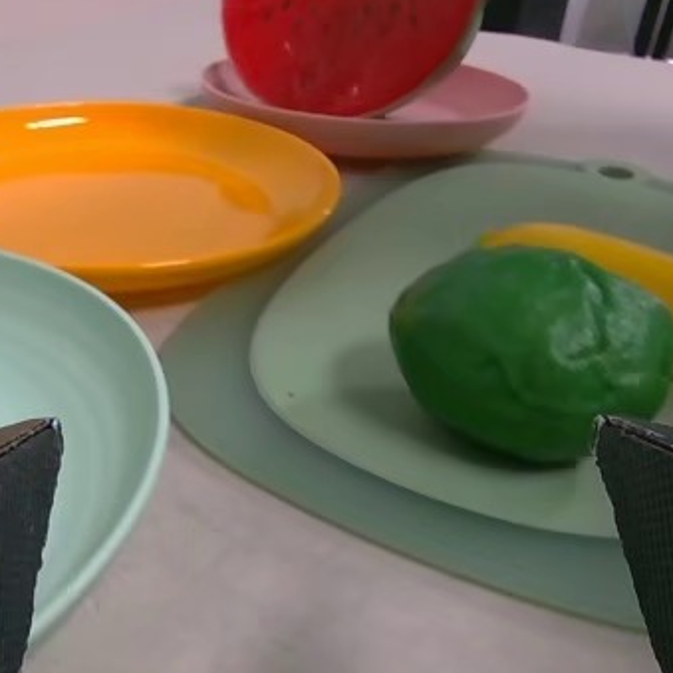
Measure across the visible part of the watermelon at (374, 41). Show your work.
True size ≈ 13.7 cm
Endpoints: (229, 53), (472, 34)
Size in pixels = sqrt((472 - 229)^2 + (53 - 34)^2) = 244 px
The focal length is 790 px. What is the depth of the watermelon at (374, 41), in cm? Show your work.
Distance from the camera = focal length * true size / size in pixels = 790 * 13.7 / 244 = 44.4 cm
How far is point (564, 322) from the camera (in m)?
0.176
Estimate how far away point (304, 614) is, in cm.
16.2
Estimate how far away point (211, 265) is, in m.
0.260
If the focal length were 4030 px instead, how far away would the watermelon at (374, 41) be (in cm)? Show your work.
Distance from the camera = focal length * true size / size in pixels = 4030 * 13.7 / 244 = 226.3 cm
